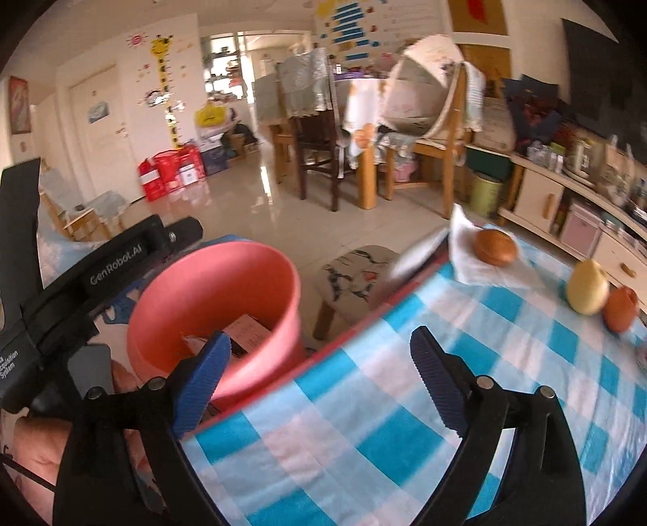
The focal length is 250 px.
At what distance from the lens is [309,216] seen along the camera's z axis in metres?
1.424

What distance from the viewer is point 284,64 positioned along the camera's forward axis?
3.281ft

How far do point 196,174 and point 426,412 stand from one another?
291.9 cm

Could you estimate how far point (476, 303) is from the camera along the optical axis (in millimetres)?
260

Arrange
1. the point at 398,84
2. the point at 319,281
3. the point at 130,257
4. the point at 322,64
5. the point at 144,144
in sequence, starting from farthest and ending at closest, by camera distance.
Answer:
the point at 144,144
the point at 398,84
the point at 322,64
the point at 319,281
the point at 130,257

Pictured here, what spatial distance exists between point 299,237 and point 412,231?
0.587m

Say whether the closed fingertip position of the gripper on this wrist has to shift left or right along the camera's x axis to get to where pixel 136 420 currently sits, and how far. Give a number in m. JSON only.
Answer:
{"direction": "left", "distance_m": 0.058}

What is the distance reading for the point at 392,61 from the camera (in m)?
0.976

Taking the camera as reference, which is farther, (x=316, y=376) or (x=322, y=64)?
(x=322, y=64)

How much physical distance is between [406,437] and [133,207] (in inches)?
124.76

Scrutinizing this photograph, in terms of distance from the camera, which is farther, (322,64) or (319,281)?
(322,64)

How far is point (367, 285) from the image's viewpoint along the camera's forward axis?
0.570m

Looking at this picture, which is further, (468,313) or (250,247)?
(250,247)

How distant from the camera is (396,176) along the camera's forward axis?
1576mm

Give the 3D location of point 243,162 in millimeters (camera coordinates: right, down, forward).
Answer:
(-944, -1258, 2775)

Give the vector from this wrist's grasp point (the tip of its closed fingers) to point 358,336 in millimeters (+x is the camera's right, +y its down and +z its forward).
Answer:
(38, 35, 112)

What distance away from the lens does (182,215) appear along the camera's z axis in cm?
179.5

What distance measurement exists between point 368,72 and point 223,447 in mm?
1635

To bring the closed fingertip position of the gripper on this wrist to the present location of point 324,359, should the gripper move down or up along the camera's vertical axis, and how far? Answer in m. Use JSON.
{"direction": "down", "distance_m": 0.054}

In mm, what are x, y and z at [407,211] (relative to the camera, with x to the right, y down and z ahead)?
(506, -307, 1360)

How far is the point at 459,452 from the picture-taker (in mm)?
42

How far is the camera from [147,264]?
8.8cm

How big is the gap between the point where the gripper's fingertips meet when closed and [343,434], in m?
0.112

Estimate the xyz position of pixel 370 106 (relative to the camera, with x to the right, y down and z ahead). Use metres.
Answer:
(0.254, -0.791, 1.043)

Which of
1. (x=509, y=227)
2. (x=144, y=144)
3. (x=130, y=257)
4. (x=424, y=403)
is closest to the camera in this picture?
(x=130, y=257)

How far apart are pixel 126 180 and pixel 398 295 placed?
3.196 meters

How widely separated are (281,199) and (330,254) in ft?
2.518
